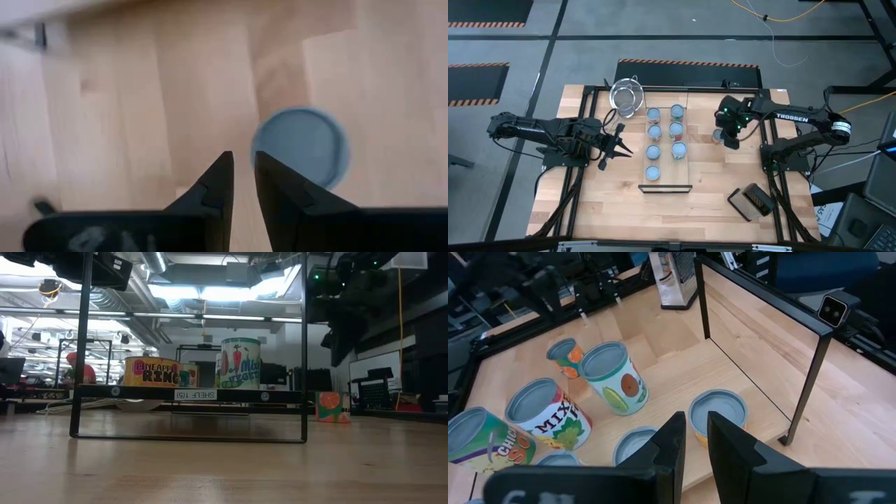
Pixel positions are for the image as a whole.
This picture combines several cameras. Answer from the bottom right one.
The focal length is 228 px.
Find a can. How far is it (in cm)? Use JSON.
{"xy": [545, 414], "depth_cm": 25.2}
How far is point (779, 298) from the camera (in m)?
0.191
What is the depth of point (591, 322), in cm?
61.1
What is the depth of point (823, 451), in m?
0.274
